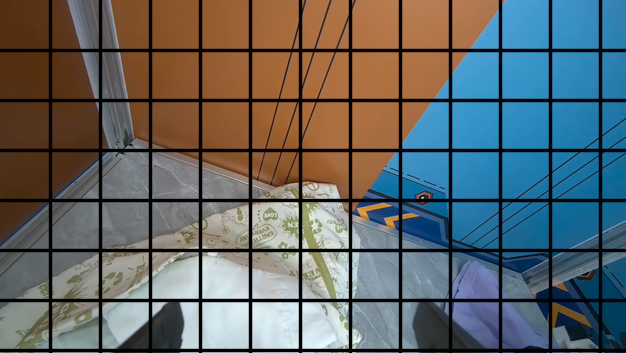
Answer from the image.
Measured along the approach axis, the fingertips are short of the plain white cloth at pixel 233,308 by 115 millimetres.
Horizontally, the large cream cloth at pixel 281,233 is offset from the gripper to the left.
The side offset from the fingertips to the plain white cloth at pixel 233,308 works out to 73 millimetres to the left.
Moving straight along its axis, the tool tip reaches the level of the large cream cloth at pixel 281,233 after 303 millimetres.
